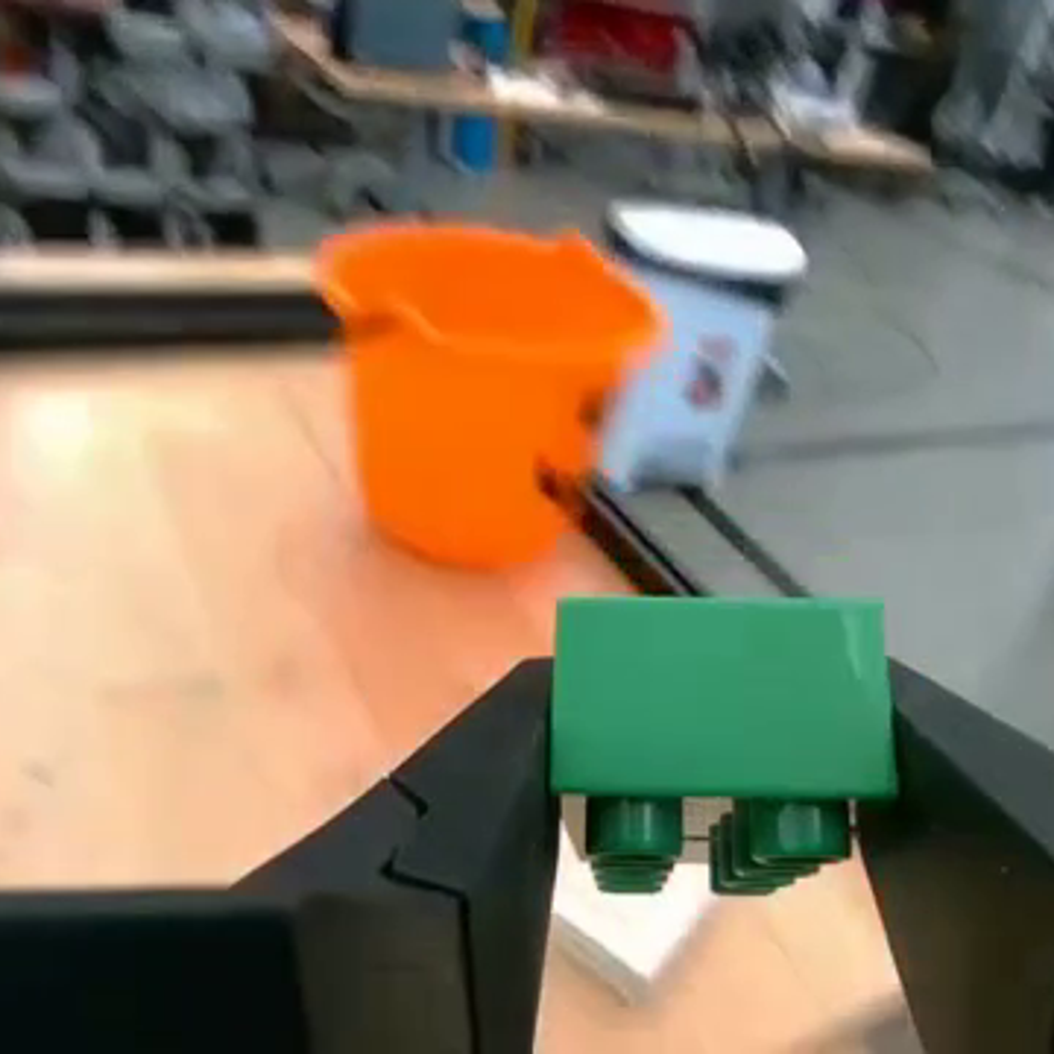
* **the green block near (715, 692) width, estimated:** 0.7 inches
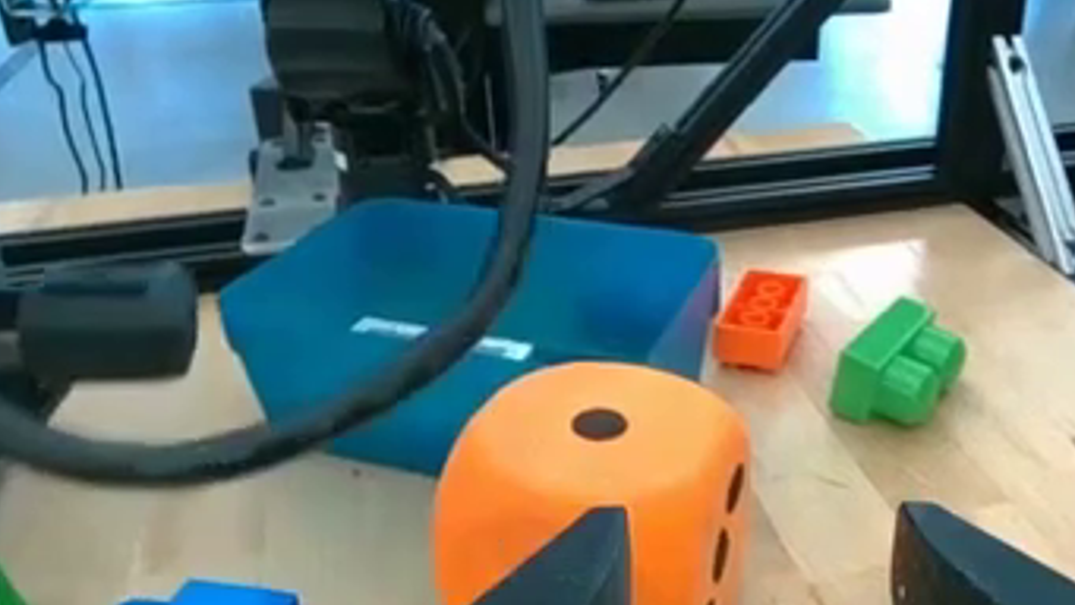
* **the small green block near (906, 354) width, estimated:** 1.7 inches
